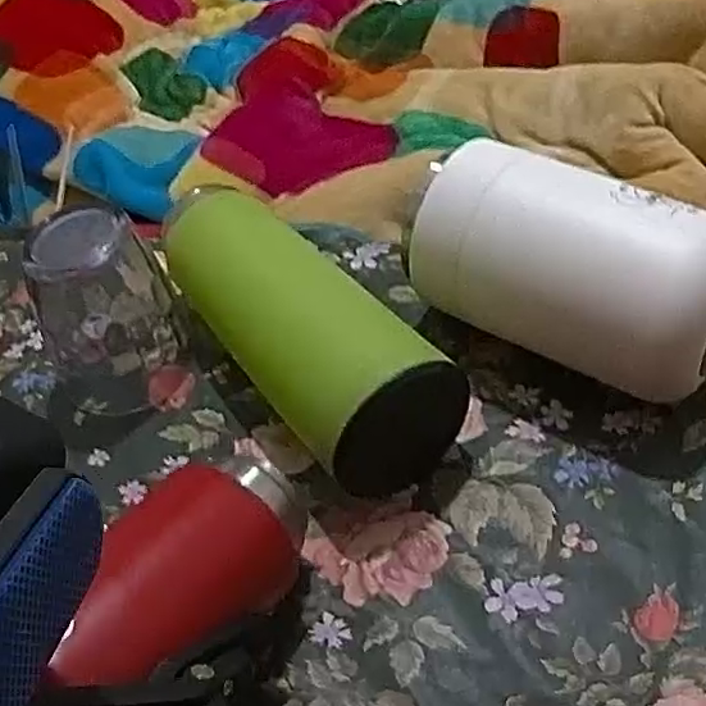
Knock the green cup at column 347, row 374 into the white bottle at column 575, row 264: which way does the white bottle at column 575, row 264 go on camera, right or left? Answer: Right
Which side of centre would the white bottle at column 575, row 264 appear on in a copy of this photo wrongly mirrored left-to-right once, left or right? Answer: Left
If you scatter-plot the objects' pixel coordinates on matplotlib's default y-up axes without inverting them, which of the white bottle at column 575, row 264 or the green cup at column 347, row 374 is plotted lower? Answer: The white bottle
